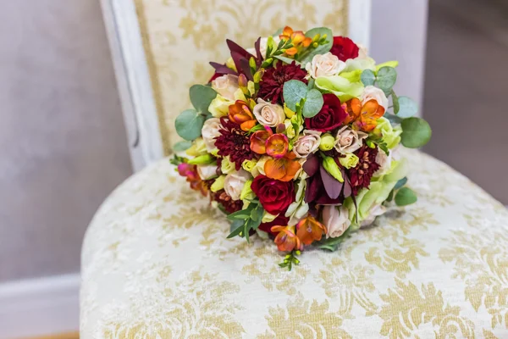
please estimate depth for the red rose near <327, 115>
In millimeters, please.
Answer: Close to 721 millimeters.
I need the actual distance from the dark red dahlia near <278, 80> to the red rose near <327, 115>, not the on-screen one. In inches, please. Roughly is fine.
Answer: ~3 inches
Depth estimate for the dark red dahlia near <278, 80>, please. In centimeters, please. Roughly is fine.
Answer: Close to 73 centimeters.
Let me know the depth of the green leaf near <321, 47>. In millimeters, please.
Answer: Its depth is about 787 millimeters.
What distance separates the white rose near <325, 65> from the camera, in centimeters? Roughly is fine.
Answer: 74 centimeters from the camera.
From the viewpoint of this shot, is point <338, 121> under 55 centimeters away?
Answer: No
